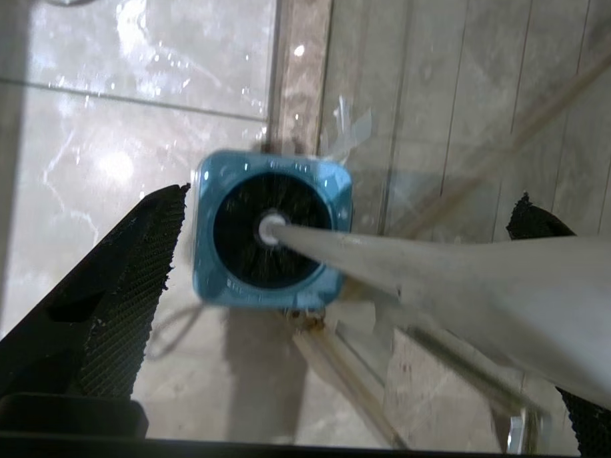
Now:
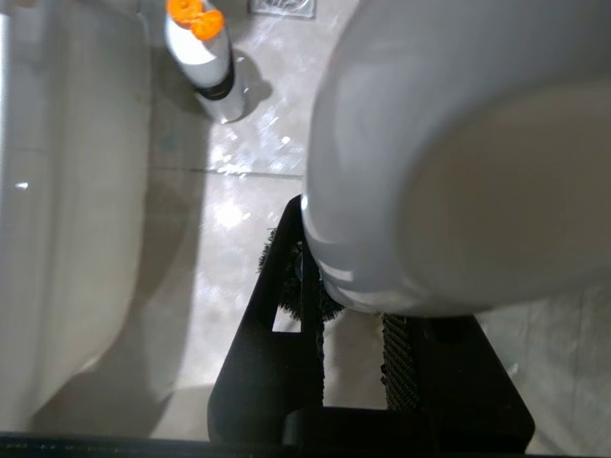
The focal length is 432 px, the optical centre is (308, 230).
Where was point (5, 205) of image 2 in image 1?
out of view
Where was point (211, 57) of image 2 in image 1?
out of view
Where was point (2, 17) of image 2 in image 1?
out of view
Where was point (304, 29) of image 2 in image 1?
out of view
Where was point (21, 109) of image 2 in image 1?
out of view
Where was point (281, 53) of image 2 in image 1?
out of view
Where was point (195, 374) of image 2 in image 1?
hidden
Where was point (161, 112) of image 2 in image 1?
out of view
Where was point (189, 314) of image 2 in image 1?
out of view
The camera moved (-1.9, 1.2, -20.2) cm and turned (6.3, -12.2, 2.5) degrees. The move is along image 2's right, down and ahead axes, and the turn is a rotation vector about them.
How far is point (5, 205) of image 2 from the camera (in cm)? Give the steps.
Same point in image 1: out of view, so can't triangulate
Estimated depth ≈ 23.1 cm
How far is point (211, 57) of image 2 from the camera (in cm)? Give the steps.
Same point in image 1: out of view, so can't triangulate
Estimated depth ≈ 40.8 cm
